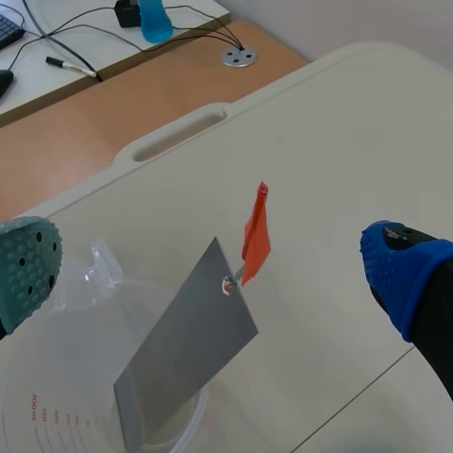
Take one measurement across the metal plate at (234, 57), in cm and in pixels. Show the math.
Physical span: about 7.4 cm
Edges: (221, 56), (256, 58)
Span in pixels = sqrt((256 - 221)^2 + (58 - 56)^2) = 35 px
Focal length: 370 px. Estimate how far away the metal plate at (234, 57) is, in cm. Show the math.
Distance = focal length * physical span / span in pixels = 370 * 7.4 / 35 = 78.2 cm
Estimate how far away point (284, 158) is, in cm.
32.9
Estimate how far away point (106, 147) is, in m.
0.653
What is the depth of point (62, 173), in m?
0.634
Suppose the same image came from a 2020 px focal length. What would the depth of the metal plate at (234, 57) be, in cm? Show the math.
Distance = focal length * physical span / span in pixels = 2020 * 7.4 / 35 = 427.1 cm
